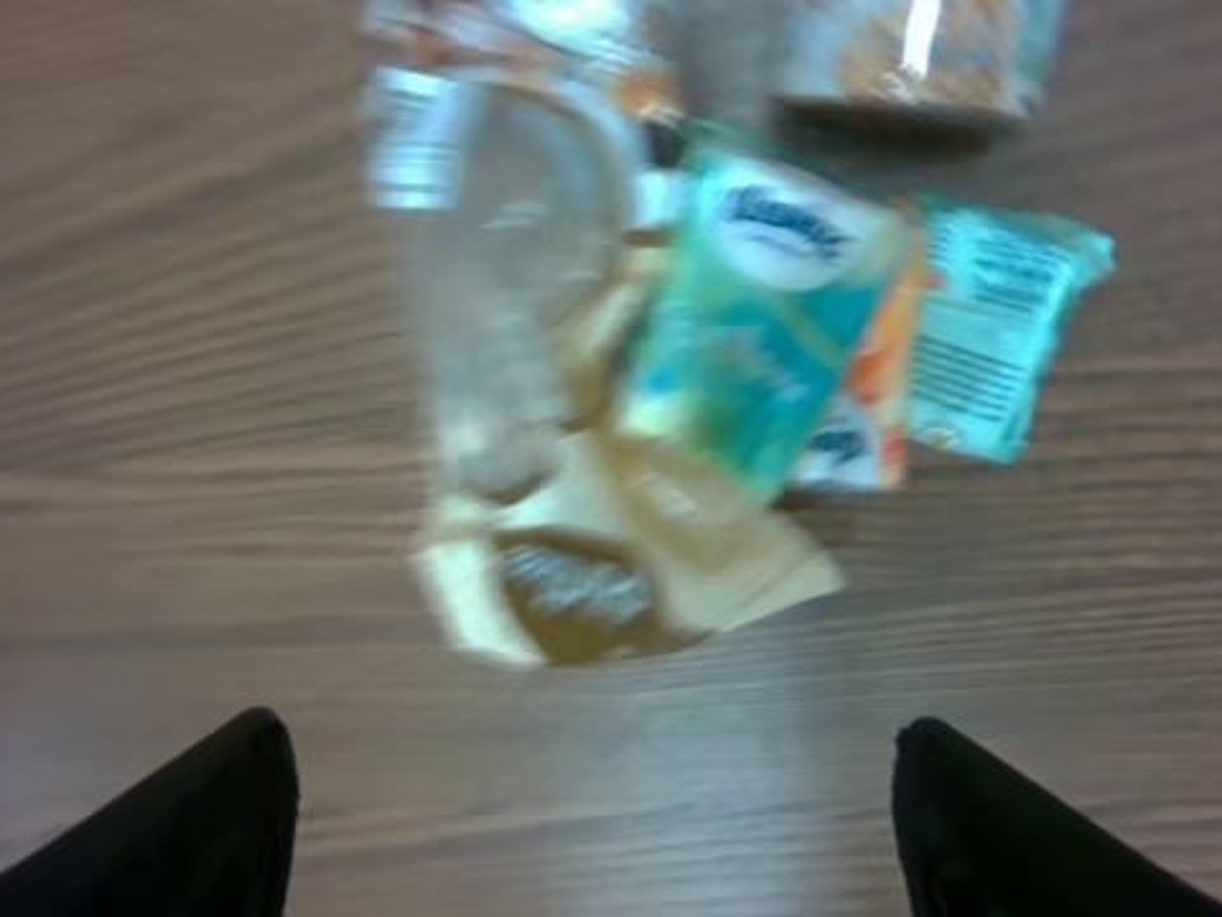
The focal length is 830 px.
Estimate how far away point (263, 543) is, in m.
0.323
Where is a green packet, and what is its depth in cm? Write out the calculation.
Location: (1014, 263)
Edge pixels: (979, 457), (1018, 213)
Size in pixels = sqrt((1018 - 979)^2 + (457 - 213)^2) = 247 px
True size: about 6.7 cm
Distance from the camera = focal length * true size / size in pixels = 830 * 6.7 / 247 = 22.5 cm
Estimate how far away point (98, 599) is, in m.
0.345
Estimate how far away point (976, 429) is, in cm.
23.4
